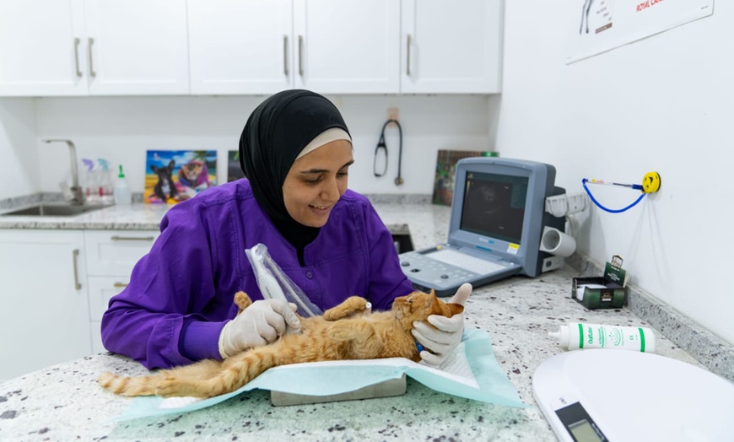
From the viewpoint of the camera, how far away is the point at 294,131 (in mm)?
1107

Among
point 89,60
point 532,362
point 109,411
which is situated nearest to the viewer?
point 109,411

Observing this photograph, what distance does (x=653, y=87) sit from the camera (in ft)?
4.27

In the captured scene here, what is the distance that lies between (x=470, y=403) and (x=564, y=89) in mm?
1373

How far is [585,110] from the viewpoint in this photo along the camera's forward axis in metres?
1.69

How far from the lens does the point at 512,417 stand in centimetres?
82

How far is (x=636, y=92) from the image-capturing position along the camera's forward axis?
138 cm

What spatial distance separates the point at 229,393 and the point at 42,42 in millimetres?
2767

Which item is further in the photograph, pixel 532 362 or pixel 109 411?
pixel 532 362

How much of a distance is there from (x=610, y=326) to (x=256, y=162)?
865 mm

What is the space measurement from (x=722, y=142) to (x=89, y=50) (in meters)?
2.91

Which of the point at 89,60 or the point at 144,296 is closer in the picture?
the point at 144,296

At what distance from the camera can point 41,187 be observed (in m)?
3.24

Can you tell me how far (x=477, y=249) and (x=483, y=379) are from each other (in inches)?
37.9

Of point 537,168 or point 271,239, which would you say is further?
point 537,168

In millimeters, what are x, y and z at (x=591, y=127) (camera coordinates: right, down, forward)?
(722, -299, 1650)

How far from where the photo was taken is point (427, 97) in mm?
3102

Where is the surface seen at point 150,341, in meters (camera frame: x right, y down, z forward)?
(-0.42, 0.23, 0.99)

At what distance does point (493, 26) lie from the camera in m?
2.70

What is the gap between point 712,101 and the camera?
3.53ft

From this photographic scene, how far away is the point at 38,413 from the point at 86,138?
2786 millimetres

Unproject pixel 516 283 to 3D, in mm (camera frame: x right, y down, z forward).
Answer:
(469, 197, 1608)

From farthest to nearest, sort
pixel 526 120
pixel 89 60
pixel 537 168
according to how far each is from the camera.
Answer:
pixel 89 60 > pixel 526 120 > pixel 537 168
